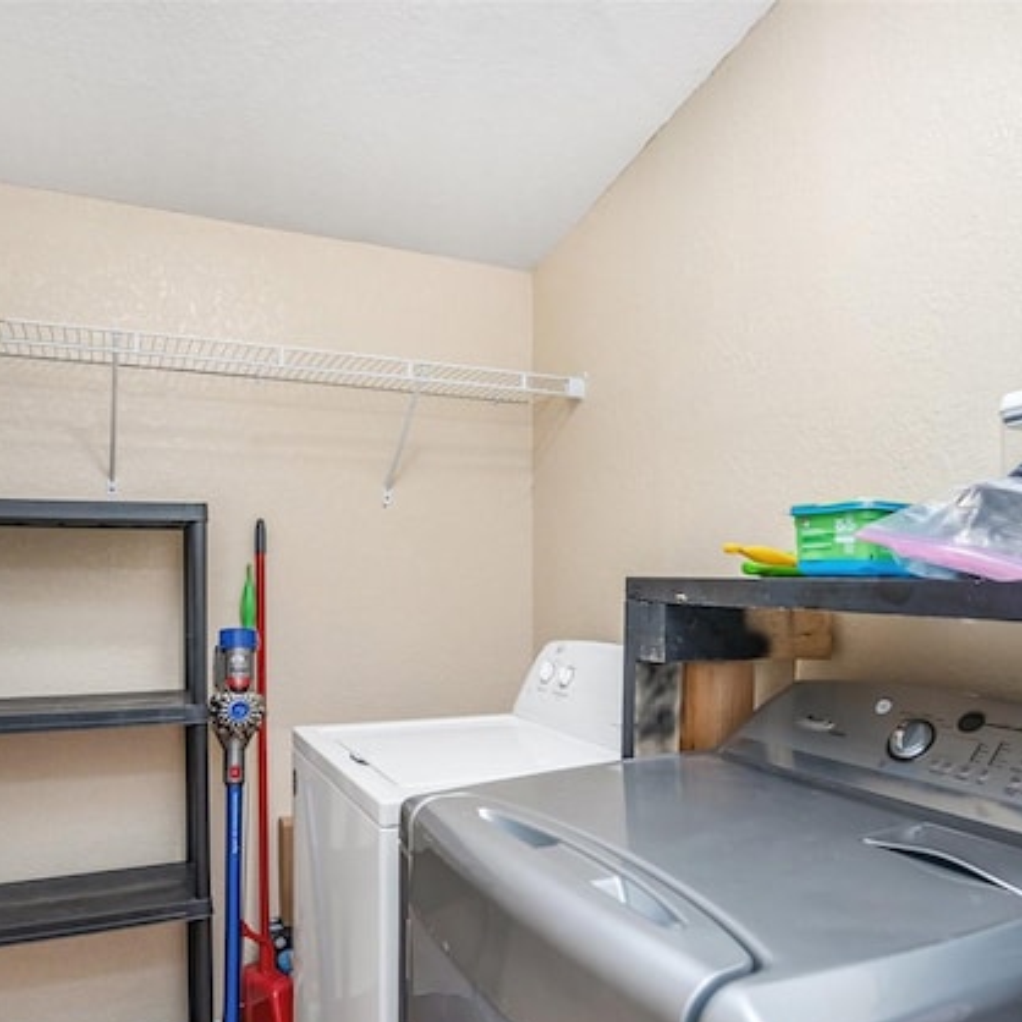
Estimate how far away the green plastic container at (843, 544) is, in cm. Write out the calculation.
Edges: (792, 507), (905, 507)
Physical size: about 13.4 cm
Apparent size = 905 - 792 = 113 px
Focal length: about 830 px
Distance = focal length * physical size / apparent size = 830 * 13.4 / 113 = 98.4 cm
